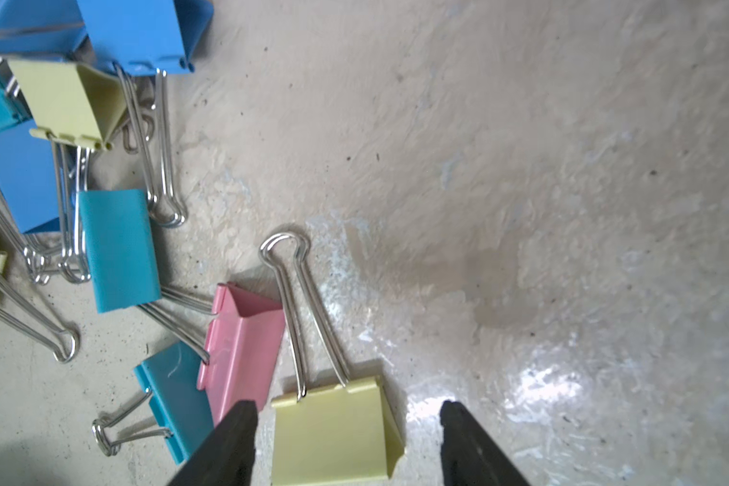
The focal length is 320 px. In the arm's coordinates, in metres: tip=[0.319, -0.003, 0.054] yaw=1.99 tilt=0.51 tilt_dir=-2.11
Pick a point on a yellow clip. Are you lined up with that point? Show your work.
Yellow clip: at (330, 442)
Spot straight below the gripper: (382, 361)
Gap right in the picture ≈ -0.018 m
Gap up in the picture ≈ -0.028 m
Picture right, in the arm's axes = (cos(yaw), sin(yaw)) = (cos(1.99), sin(1.99)) = (-0.407, 0.913)
Picture up, in the arm's axes = (-sin(yaw), cos(yaw)) = (-0.913, -0.407)
Move = gap right × picture right + gap up × picture up = -0.018 × (-0.407, 0.913) + (-0.028) × (-0.913, -0.407) = (0.033, -0.005) m
New position = tip + move = (0.319, -0.003) + (0.033, -0.005) = (0.352, -0.008) m
Length of the move = √(0.033² + (-0.005)²) = 0.033 m
Lined up (within 0.02 m)? 0.033 ≥ 0.02, so no
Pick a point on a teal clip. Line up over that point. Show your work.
Teal clip: at (179, 402)
Spot straight below the gripper: (382, 361)
Gap right in the picture ≈ -0.091 m
Gap up in the picture ≈ -0.023 m
Picture right, in the arm's axes = (cos(yaw), sin(yaw)) = (cos(1.99), sin(1.99)) = (-0.407, 0.913)
Picture up, in the arm's axes = (-sin(yaw), cos(yaw)) = (-0.913, -0.407)
Move = gap right × picture right + gap up × picture up = -0.091 × (-0.407, 0.913) + (-0.023) × (-0.913, -0.407) = (0.058, -0.074) m
New position = tip + move = (0.319, -0.003) + (0.058, -0.074) = (0.377, -0.077) m
Length of the move = √(0.058² + (-0.074)²) = 0.094 m
Lined up to begin with (within 0.02 m)? 0.094 ≥ 0.02, so no
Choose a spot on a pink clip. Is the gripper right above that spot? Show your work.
Pink clip: at (242, 347)
Spot straight below the gripper: (382, 361)
Gap right in the picture ≈ -0.055 m
Gap up in the picture ≈ 0.006 m
Picture right, in the arm's axes = (cos(yaw), sin(yaw)) = (cos(1.99), sin(1.99)) = (-0.407, 0.913)
Picture up, in the arm's axes = (-sin(yaw), cos(yaw)) = (-0.913, -0.407)
Move = gap right × picture right + gap up × picture up = -0.055 × (-0.407, 0.913) + 0.006 × (-0.913, -0.407) = (0.017, -0.053) m
New position = tip + move = (0.319, -0.003) + (0.017, -0.053) = (0.336, -0.056) m
Length of the move = √(0.017² + (-0.053)²) = 0.056 m
Lined up (within 0.02 m)? 0.056 ≥ 0.02, so no
